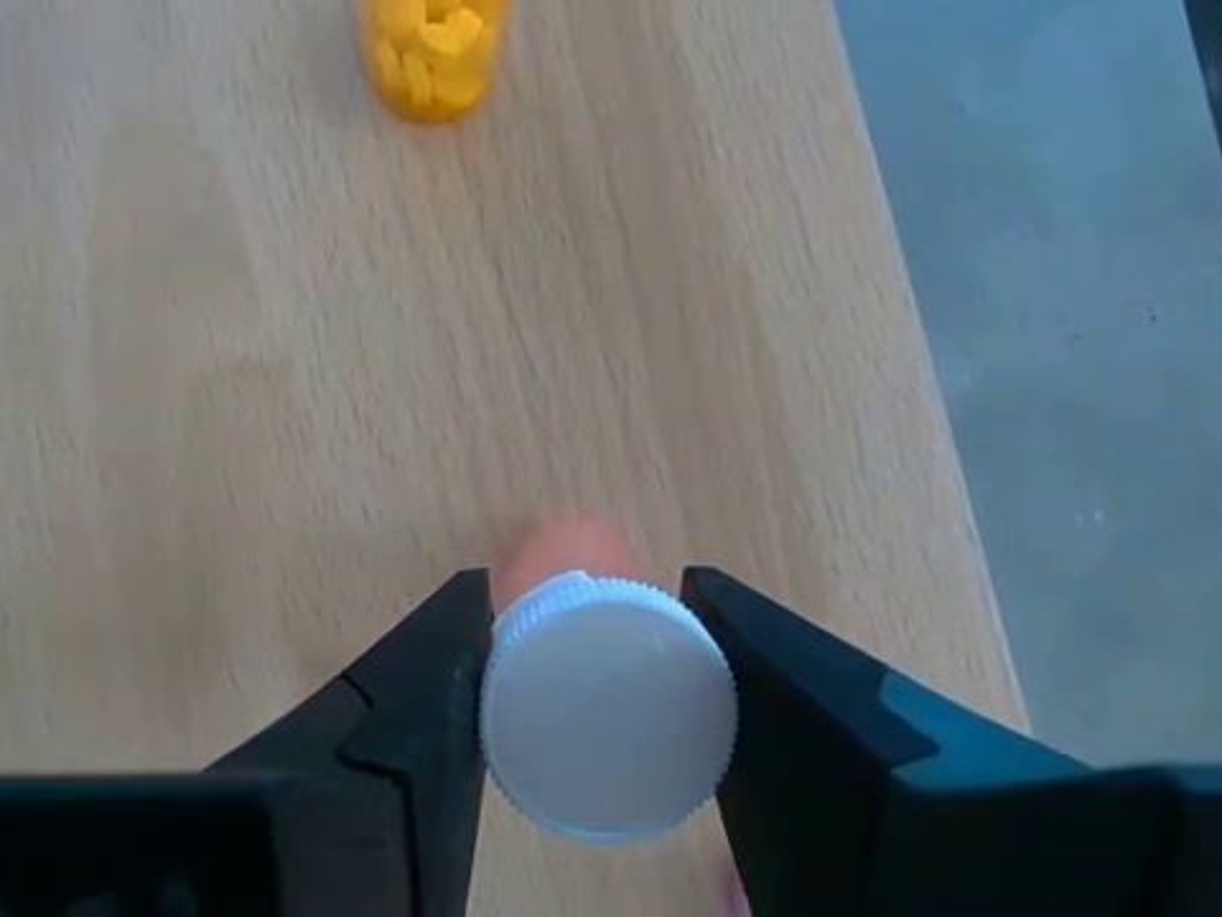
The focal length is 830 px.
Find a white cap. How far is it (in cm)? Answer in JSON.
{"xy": [609, 689], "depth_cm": 8.2}
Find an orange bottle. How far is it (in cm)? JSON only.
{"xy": [428, 36], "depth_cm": 12.9}
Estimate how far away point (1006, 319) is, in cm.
124.8
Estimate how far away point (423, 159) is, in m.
0.143
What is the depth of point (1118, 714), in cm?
130.0
